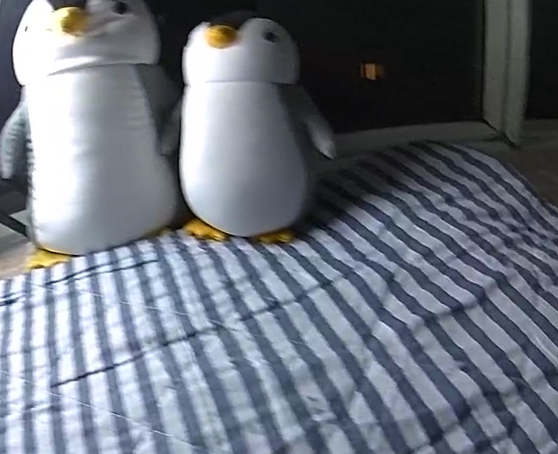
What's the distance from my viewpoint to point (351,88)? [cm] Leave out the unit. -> 68.0
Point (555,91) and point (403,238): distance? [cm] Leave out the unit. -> 61.4
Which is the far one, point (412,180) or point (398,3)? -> point (398,3)
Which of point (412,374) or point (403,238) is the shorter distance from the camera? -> point (412,374)
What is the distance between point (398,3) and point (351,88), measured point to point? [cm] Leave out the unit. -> 15.3
